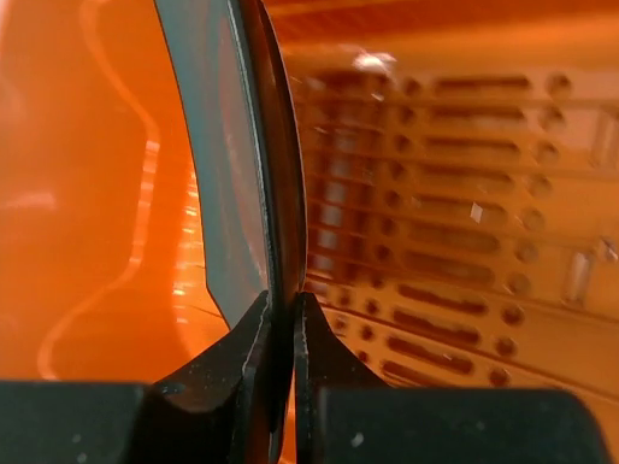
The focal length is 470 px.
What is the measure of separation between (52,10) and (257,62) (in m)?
0.22

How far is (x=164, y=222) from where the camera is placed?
0.36m

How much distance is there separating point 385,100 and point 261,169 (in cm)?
18.8

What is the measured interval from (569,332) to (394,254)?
0.315 ft

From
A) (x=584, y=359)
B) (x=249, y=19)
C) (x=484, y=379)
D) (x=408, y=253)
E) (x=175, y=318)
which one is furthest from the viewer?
(x=175, y=318)

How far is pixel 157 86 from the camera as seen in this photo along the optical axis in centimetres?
32.5

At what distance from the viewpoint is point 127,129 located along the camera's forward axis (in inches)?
12.69

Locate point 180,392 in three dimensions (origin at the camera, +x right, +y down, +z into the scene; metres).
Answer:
(-0.020, 0.025, 0.071)

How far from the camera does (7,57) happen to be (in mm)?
264

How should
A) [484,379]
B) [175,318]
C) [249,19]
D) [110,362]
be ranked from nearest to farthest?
[249,19]
[484,379]
[110,362]
[175,318]

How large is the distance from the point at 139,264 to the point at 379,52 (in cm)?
22.2

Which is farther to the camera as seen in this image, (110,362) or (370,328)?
(110,362)

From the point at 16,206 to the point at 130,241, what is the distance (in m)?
0.08

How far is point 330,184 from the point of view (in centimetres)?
29.9

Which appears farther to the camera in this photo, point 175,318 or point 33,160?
point 175,318

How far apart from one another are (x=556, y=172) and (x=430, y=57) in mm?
93

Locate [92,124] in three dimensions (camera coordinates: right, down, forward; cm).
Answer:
(-14.0, -6.9, 30.5)

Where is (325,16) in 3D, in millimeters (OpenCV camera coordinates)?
(9, -120, 268)

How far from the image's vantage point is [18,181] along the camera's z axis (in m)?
0.28

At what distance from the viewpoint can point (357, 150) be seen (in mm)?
288

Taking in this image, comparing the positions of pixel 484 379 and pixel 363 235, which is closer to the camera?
pixel 484 379

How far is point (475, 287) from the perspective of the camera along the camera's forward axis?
240 mm

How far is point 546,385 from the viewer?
0.708 feet
